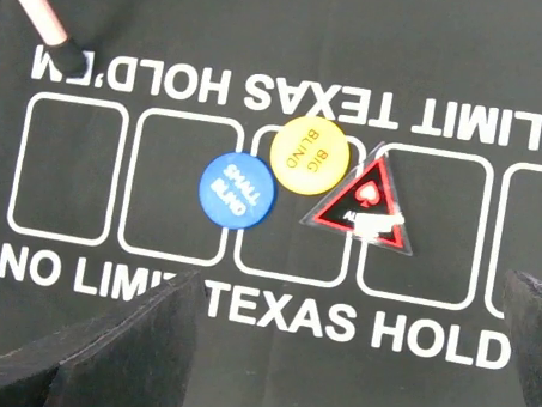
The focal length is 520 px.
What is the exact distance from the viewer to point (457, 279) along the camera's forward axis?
0.300 m

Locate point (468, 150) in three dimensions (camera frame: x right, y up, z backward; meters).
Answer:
(0.120, 0.033, -0.304)

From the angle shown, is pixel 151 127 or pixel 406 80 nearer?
pixel 406 80

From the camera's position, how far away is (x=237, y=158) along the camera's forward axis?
337 millimetres

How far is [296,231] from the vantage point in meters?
0.327

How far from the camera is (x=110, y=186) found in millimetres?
360

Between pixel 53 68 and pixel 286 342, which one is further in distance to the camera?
pixel 53 68

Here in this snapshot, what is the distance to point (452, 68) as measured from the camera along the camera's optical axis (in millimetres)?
310

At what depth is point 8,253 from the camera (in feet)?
1.229

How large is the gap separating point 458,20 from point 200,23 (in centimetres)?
16.6

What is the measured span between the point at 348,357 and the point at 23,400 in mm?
262

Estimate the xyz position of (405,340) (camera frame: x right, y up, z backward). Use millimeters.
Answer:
(82, -83, -306)

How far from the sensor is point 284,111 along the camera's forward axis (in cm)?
33.4

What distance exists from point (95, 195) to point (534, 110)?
28.5 cm

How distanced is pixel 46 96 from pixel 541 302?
35.0 cm

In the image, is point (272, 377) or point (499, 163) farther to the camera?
point (272, 377)

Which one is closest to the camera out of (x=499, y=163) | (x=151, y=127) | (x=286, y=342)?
(x=499, y=163)

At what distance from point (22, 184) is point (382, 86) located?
0.247 meters

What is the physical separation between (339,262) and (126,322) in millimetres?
225

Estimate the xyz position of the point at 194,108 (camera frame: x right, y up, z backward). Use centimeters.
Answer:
(-4.8, 6.1, -34.9)

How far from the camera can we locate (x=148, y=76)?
35.9 centimetres

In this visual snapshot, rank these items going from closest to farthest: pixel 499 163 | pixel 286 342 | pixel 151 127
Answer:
1. pixel 499 163
2. pixel 286 342
3. pixel 151 127

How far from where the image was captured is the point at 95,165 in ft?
1.193
